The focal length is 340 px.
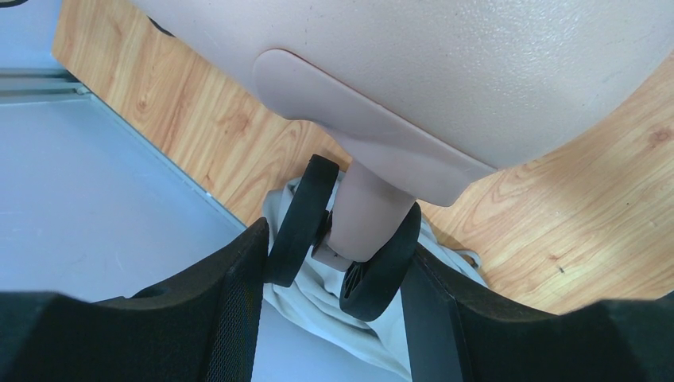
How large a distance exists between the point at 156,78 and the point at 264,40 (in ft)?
1.325

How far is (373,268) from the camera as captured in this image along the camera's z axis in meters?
0.119

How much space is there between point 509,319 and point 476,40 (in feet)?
0.174

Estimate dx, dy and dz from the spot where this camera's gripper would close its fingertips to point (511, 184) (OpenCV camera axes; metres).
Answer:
(0.158, -0.028, 0.170)

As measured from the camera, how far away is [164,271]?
0.383 meters

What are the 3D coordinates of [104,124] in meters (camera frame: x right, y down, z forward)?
(-0.340, -0.100, 0.483)

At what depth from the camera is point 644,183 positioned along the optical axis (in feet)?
0.935

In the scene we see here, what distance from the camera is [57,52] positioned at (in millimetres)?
445

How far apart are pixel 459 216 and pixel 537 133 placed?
0.282 meters

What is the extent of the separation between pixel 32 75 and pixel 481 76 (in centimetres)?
58.7

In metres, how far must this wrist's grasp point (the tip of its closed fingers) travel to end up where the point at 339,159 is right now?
0.223

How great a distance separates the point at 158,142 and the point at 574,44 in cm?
46.9

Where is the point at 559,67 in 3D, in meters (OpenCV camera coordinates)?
(0.042, -0.024, 0.065)

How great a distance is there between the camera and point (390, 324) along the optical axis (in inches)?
13.55

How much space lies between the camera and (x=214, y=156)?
0.417 meters

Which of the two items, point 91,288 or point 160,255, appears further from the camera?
point 160,255

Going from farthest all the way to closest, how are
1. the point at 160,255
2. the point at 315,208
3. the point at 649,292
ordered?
the point at 160,255 > the point at 649,292 > the point at 315,208

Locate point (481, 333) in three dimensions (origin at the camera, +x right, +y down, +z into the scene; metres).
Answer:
(0.025, 0.025, 0.062)

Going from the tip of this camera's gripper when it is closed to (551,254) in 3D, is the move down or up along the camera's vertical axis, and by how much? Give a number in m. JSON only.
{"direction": "down", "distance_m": 0.039}

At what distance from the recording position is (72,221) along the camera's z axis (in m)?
0.362

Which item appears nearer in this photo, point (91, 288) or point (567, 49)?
point (567, 49)

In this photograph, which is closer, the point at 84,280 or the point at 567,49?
the point at 567,49

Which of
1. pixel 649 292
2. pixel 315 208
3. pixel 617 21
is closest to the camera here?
pixel 617 21

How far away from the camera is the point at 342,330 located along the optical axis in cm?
36.2

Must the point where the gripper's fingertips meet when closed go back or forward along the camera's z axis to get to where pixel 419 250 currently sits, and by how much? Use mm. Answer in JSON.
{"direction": "back", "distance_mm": 26}

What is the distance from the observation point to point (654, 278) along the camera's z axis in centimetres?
30.5

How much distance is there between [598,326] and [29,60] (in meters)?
0.620
